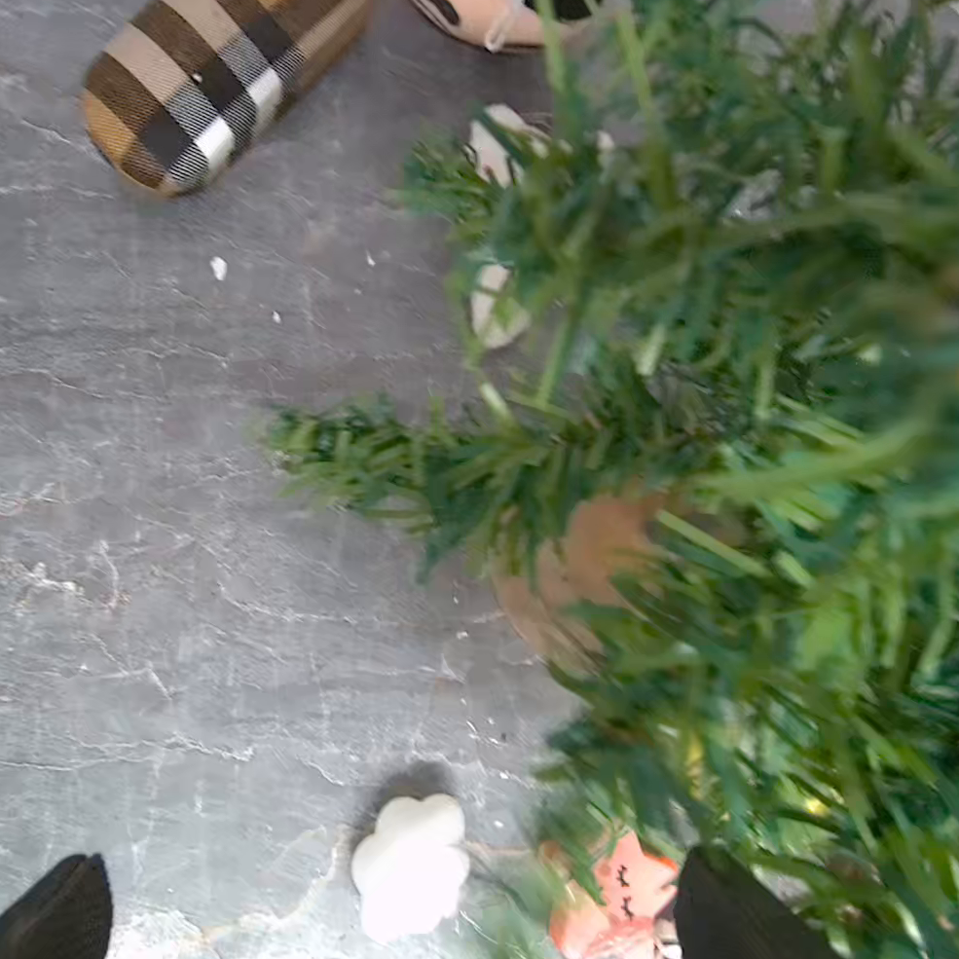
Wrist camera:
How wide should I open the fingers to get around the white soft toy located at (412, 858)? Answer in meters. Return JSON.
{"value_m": 0.050}
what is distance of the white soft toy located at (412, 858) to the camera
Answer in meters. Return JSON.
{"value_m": 0.264}
